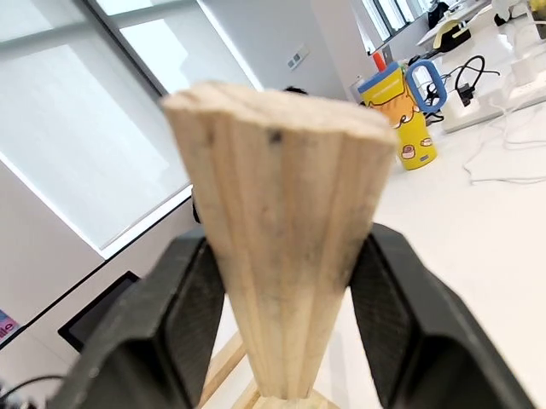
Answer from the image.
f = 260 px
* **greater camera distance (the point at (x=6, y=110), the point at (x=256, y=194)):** The point at (x=6, y=110)
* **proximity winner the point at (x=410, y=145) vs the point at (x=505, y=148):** The point at (x=505, y=148)
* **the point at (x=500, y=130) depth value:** 46.8 cm
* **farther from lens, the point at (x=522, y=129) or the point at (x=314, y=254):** The point at (x=522, y=129)
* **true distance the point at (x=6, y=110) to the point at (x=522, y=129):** 219.8 cm
